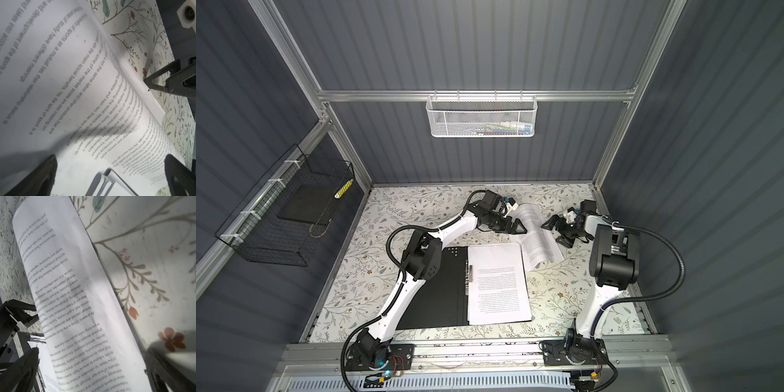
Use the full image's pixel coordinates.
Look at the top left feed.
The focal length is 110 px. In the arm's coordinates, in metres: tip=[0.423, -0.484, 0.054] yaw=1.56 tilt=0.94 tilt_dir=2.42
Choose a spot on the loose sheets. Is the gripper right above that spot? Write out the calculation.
Loose sheets: at (72, 85)
Where the gripper would land: (88, 153)
Offset right in the picture: about -0.032 m
Offset up in the picture: about 0.060 m
Picture right, in the arm's axes = (cos(yaw), sin(yaw)) = (cos(1.56), sin(1.56)) = (0.011, 1.000)
Picture up, in the arm's axes = (-sin(yaw), cos(yaw)) = (-1.000, 0.011)
Move = offset right * picture right + offset up * picture up = -0.032 * (0.011, 1.000) + 0.060 * (-1.000, 0.011) = (-0.060, -0.031) m
New position = tip + move = (0.423, -0.484) + (-0.060, -0.031) = (0.363, -0.515) m
Length of the move = sqrt((-0.060)^2 + (-0.031)^2) = 0.068 m
Lined up (within 0.02 m)? 0.068 >= 0.02, so no
